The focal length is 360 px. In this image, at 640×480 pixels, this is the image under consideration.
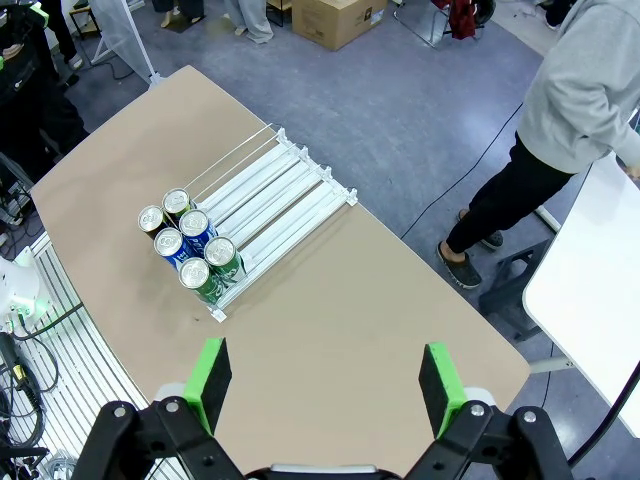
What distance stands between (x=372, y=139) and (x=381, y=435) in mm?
1634

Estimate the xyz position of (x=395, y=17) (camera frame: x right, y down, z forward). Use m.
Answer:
(0.590, -1.784, 2.346)

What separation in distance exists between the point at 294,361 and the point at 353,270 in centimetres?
21.2

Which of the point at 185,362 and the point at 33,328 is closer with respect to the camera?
the point at 185,362

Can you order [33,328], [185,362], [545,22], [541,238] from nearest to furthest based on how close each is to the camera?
[185,362]
[33,328]
[541,238]
[545,22]

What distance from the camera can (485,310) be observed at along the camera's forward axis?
5.165ft

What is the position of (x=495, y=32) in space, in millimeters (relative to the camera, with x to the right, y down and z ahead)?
(1495, -1829, 2408)

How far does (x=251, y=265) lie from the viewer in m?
0.70

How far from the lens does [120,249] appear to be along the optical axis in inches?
28.14

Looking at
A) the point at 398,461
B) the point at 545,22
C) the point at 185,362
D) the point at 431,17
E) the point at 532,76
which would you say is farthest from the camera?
the point at 545,22

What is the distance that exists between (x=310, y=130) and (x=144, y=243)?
1399 mm

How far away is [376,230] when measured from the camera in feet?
2.44

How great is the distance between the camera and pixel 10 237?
158.6 centimetres

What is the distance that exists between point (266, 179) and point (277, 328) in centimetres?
32.3

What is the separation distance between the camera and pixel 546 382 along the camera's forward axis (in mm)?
1489

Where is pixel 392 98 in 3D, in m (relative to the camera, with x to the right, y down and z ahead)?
(0.446, -0.912, 2.038)

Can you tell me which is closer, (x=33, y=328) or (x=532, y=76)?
(x=33, y=328)

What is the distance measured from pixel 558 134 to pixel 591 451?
5.737 ft

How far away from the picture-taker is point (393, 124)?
196.5cm

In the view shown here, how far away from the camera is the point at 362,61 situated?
2.15 metres

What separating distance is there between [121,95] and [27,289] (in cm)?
174.6

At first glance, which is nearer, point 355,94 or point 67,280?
point 67,280

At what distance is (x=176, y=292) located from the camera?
2.253 feet
